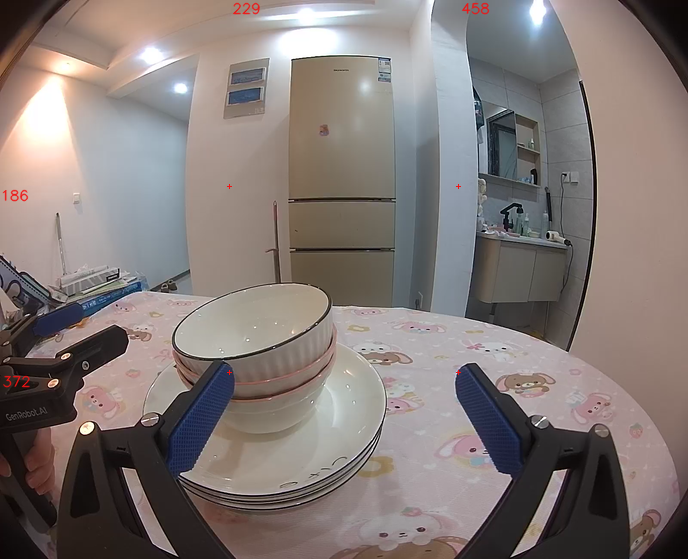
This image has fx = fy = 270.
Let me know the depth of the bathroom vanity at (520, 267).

4.5 feet

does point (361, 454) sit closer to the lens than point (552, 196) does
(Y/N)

Y

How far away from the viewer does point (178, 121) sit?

8.4 feet

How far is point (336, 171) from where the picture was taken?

3.8 feet

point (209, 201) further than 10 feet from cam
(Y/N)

N

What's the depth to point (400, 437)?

0.7 feet

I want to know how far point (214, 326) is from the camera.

0.7 feet

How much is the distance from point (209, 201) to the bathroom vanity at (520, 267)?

7.0 feet

